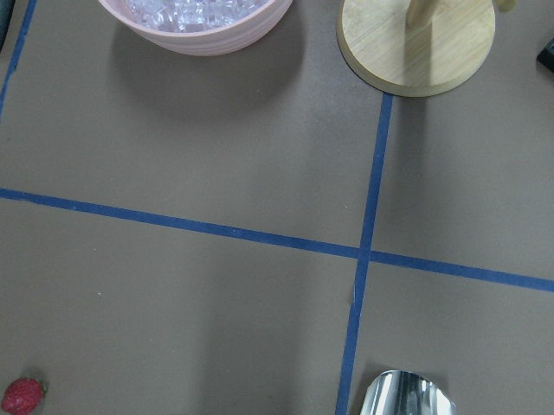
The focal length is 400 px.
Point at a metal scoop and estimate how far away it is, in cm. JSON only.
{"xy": [399, 392], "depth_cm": 34.0}
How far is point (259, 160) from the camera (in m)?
0.394
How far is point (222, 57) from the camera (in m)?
0.414
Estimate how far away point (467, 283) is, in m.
0.359
